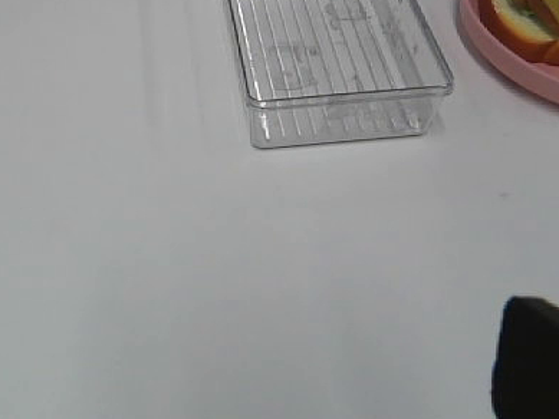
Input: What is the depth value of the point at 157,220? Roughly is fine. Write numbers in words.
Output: forty-four centimetres
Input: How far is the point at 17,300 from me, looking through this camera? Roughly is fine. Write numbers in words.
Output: forty centimetres
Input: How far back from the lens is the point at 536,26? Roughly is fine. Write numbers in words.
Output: fifty-three centimetres
